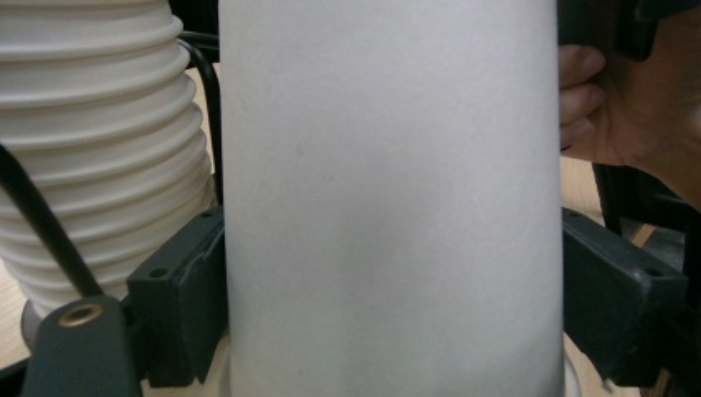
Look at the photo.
**Camera distance of the surface at column 151, row 194? Use cm. Use a full sentence.**
The range from the camera to the surface at column 151, row 194 is 13.4 cm.

**Depth estimate for the surface at column 250, row 184, please. Use cm. Use a full sentence.**
The camera's distance to the surface at column 250, row 184 comes out to 6.1 cm.

**Give me the direct distance from the surface at column 364, row 174 to the surface at column 151, row 194. Use cm. Use a full sentence.**
The distance of the surface at column 364, row 174 from the surface at column 151, row 194 is about 11.2 cm.

**From the camera's point of view, which is nearer: the surface at column 42, row 235 or the surface at column 503, row 113? Use a full sentence.**
Of the two, the surface at column 42, row 235 and the surface at column 503, row 113, the one nearest the camera is the surface at column 503, row 113.

